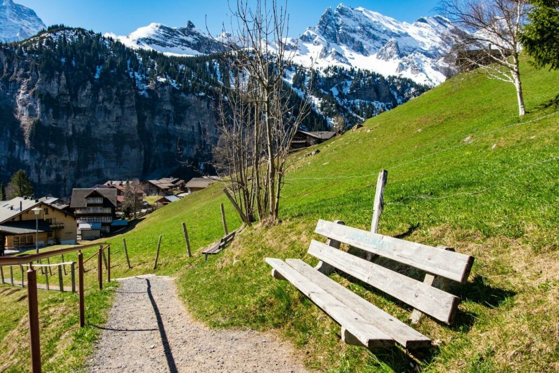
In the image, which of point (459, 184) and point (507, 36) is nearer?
point (459, 184)

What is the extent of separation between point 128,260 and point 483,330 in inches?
868

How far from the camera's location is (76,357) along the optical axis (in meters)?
5.95

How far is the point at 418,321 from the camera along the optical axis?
439cm

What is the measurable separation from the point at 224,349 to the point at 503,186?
693 centimetres

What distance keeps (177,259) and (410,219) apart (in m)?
14.8

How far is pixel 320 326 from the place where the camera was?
213 inches

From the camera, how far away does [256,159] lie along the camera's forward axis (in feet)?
42.7

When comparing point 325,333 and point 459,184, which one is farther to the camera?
point 459,184

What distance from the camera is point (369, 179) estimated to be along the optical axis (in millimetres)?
18766

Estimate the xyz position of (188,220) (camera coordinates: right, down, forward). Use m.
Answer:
(-9.10, 3.39, 35.31)

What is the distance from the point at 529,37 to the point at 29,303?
18.2 meters

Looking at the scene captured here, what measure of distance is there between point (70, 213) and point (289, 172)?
174 feet

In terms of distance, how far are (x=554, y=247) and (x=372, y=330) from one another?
294 cm

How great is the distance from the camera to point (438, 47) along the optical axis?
25266mm

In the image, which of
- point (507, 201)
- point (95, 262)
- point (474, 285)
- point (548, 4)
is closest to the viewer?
point (474, 285)

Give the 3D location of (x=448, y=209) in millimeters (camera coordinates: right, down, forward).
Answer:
(3515, 488, 7336)

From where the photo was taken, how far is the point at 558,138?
12.6m

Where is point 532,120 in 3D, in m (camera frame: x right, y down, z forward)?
(12.42, -3.22, 17.31)

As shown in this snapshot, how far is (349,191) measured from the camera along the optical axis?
1652 centimetres

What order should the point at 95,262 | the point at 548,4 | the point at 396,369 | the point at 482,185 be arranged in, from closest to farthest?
the point at 396,369, the point at 482,185, the point at 548,4, the point at 95,262

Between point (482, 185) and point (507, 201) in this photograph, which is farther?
point (482, 185)

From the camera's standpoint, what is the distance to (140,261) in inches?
882
